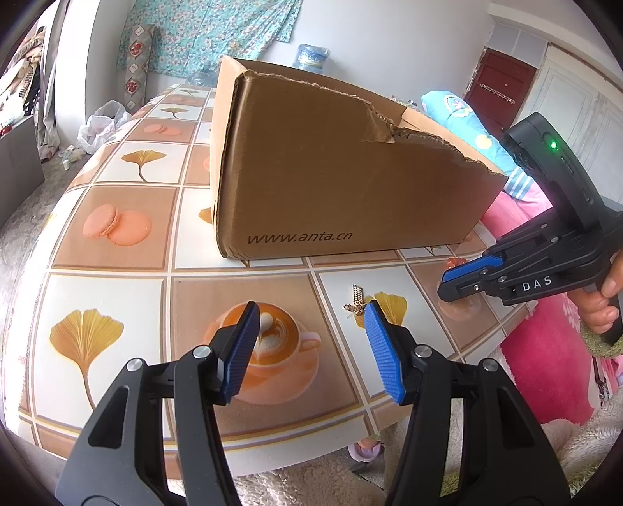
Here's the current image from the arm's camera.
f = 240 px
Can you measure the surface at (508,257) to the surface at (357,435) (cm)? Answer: 16.2 centimetres
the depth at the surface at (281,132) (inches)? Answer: 3.8 inches
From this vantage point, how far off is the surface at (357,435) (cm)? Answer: 9.5 centimetres
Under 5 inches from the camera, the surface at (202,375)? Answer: Yes
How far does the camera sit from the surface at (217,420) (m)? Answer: 0.082 metres
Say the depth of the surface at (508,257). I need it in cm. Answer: 13.9 centimetres
